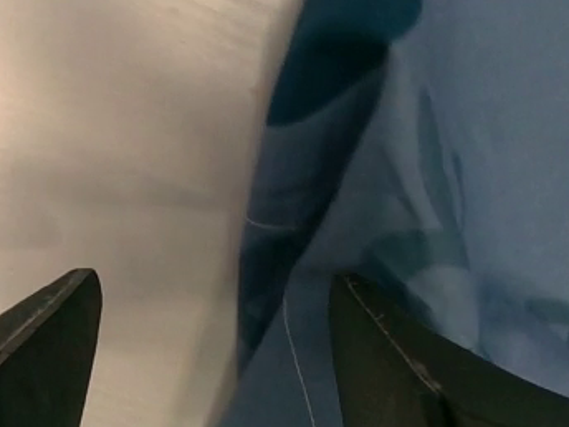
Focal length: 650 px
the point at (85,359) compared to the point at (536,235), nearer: The point at (85,359)
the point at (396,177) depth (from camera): 143 millimetres
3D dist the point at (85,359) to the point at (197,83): 66 millimetres
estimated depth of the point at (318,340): 158 millimetres
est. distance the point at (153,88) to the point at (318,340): 71 millimetres
